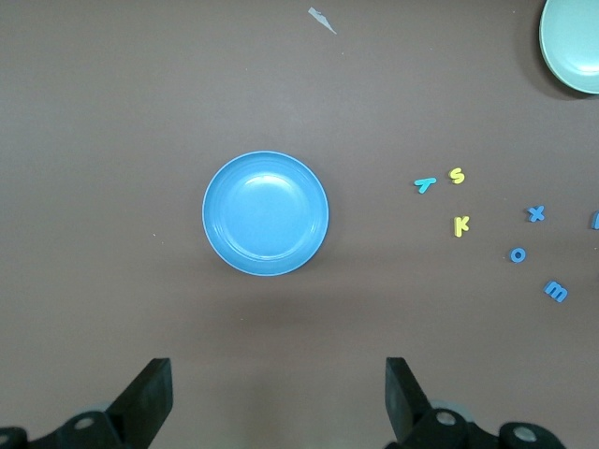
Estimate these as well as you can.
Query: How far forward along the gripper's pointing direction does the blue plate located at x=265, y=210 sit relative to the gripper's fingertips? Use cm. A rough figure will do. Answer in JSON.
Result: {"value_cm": 43}
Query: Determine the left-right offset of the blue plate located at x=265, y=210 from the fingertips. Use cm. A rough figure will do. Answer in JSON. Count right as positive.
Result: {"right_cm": -5}
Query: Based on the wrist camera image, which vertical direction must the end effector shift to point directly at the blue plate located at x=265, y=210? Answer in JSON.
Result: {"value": "up"}
